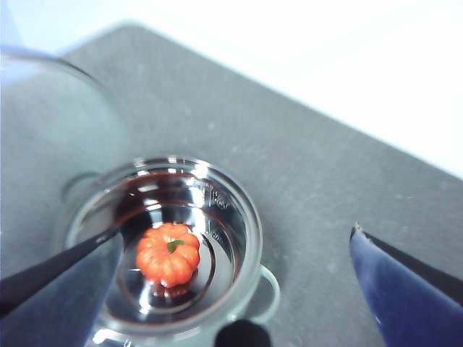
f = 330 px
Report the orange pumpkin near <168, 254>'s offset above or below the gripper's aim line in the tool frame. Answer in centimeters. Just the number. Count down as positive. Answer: 16.5
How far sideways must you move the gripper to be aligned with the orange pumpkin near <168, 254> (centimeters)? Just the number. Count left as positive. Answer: 8.2
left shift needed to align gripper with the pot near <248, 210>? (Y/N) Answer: N
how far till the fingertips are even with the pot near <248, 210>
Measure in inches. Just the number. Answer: 10.1
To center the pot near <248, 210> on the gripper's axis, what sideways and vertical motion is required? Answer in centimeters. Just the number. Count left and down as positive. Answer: -1.5, 12.4
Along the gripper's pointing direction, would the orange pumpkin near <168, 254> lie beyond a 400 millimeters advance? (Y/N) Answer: N
